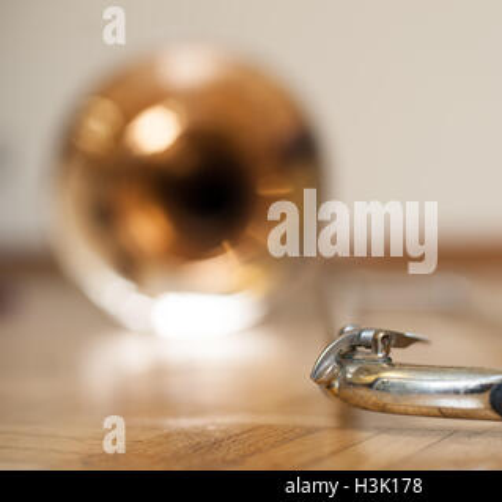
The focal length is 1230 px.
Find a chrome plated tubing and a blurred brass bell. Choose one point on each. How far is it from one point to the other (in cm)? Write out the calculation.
Chrome plated tubing: pixel (482, 386), depth: about 41.6 cm
Blurred brass bell: pixel (181, 192), depth: about 78.4 cm
Gap in the image plane: about 17.4 cm
Depth gap = 78.4 - 41.6 = 36.8 cm
Total distance = sqrt(gap in the image plane^2 + depth gap^2) = sqrt(17.4^2 + 36.8^2) = 40.7 cm
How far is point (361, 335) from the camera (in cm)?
43.8
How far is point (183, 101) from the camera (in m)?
0.770
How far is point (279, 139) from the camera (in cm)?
78.4
